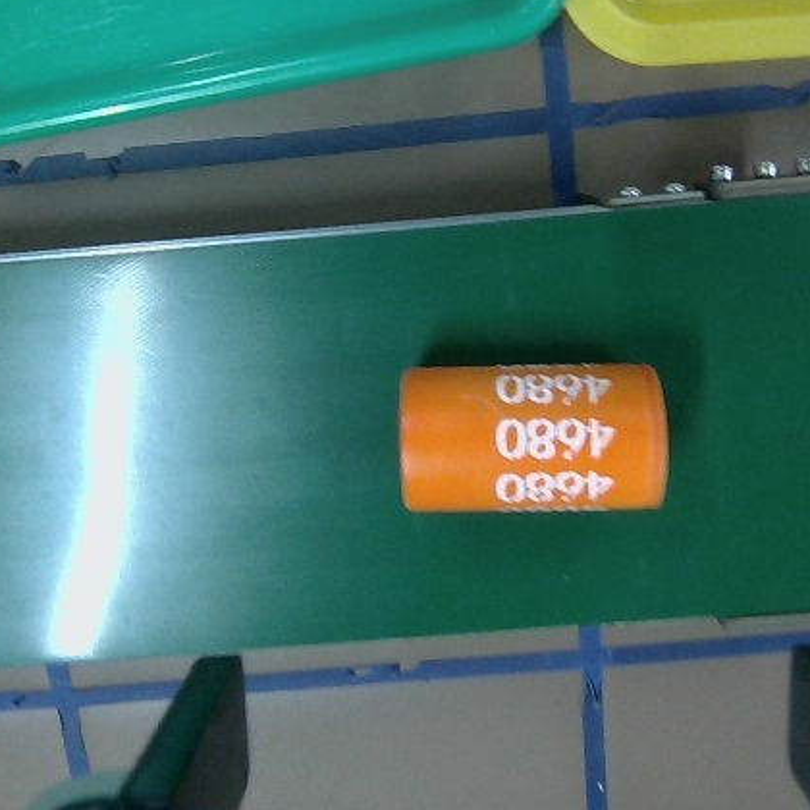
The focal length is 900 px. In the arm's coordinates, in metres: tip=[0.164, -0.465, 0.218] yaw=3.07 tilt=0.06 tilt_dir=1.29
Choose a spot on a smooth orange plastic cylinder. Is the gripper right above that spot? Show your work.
Smooth orange plastic cylinder: at (494, 438)
Going straight down, the gripper lands at: (489, 471)
Error right in the picture ≈ 0.001 m
Error up in the picture ≈ 0.010 m
Picture right, in the arm's axes = (cos(yaw), sin(yaw)) = (cos(3.07), sin(3.07)) = (-0.997, 0.072)
Picture up, in the arm's axes = (-sin(yaw), cos(yaw)) = (-0.072, -0.997)
Move = error right × picture right + error up × picture up = 0.001 × (-0.997, 0.072) + 0.010 × (-0.072, -0.997) = (-0.002, -0.010) m
Goal = tip + move = (0.164, -0.465) + (-0.002, -0.010) = (0.162, -0.475) m
Distance to move = √((-0.002)² + (-0.010)²) = 0.010 m
Lined up (within 0.02 m)? 0.010 < 0.02, so yes
